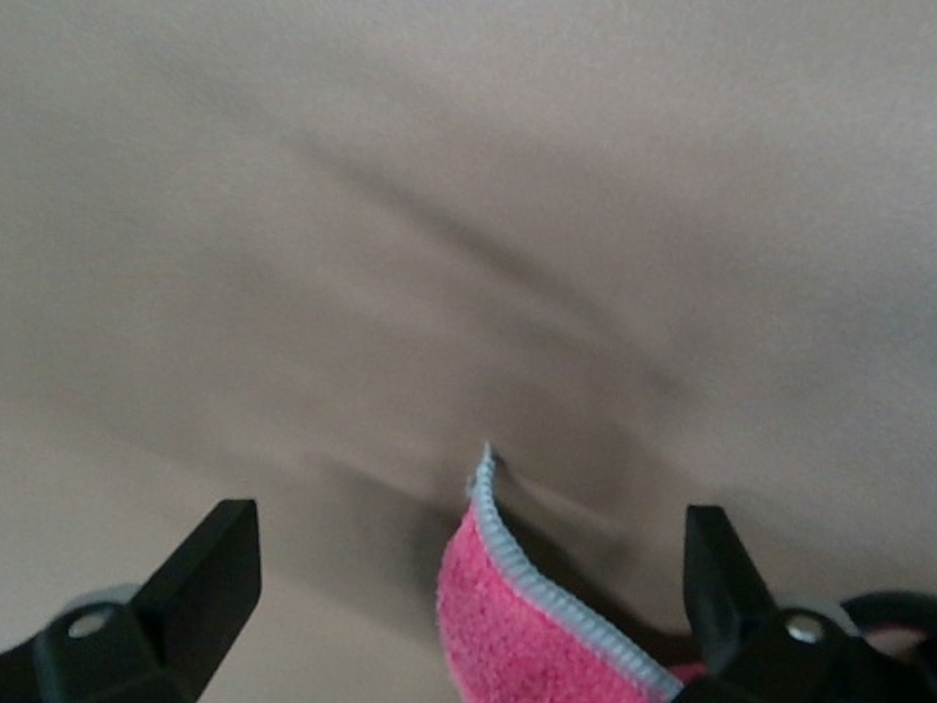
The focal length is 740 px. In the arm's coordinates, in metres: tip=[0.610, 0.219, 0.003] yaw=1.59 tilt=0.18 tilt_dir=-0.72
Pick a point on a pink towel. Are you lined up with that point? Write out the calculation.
Pink towel: pixel (525, 643)
Going straight down, the gripper lands at: (479, 519)
Gap right in the picture ≈ 0.013 m
Gap up in the picture ≈ -0.014 m
Picture right, in the arm's axes = (cos(yaw), sin(yaw)) = (cos(1.59), sin(1.59)) = (-0.019, 1.000)
Picture up, in the arm's axes = (-sin(yaw), cos(yaw)) = (-1.000, -0.019)
Move = gap right × picture right + gap up × picture up = 0.013 × (-0.019, 1.000) + (-0.014) × (-1.000, -0.019) = (0.014, 0.013) m
Target = tip + move = (0.610, 0.219) + (0.014, 0.013) = (0.624, 0.232) m
Distance to move = √(0.014² + 0.013²) = 0.019 m
Lined up (within 0.02 m)? 0.019 < 0.02, so yes
